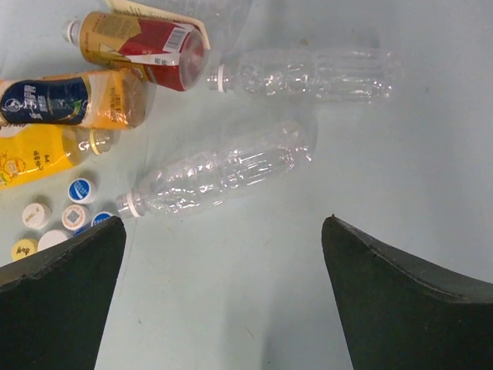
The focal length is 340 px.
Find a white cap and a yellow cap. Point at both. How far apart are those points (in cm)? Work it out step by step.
White cap: pixel (36, 214), depth ≈ 38.8 cm
Yellow cap: pixel (22, 245), depth ≈ 38.1 cm
Gap across the image ≈ 3.6 cm
Depth gap = 38.8 − 38.1 = 0.7 cm
Straight-line distance = √(gap across the image² + depth gap²) = √(3.6² + 0.7²) = 3.7 cm
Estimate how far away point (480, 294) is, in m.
0.064
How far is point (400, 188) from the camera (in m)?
0.369
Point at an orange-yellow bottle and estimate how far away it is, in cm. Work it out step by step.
Position in the image: (95, 98)
Edge pixels: (56, 76), (56, 123)
Span in pixels = 123 − 76 = 47 px
Physical span ≈ 5.3 cm
Depth = focal length × physical span / span in pixels = 340 × 5.3 / 47 = 38.3 cm
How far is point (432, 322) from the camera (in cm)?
6.9
